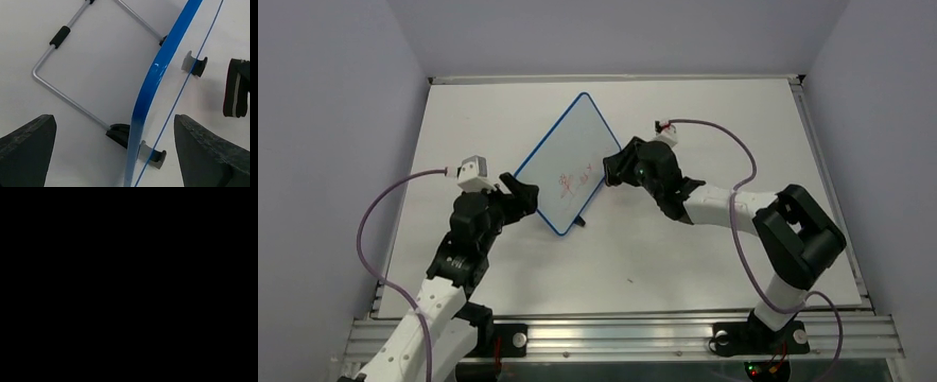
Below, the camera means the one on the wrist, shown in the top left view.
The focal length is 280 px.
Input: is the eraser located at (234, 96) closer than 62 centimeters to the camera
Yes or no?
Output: yes
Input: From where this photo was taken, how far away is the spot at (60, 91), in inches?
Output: around 11 inches
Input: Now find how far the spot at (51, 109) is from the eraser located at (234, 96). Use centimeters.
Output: around 21 centimeters
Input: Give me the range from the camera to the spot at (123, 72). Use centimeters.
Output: around 33 centimeters
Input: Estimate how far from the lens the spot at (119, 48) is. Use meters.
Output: around 0.33 meters
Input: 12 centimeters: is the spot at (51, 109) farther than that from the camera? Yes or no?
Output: yes
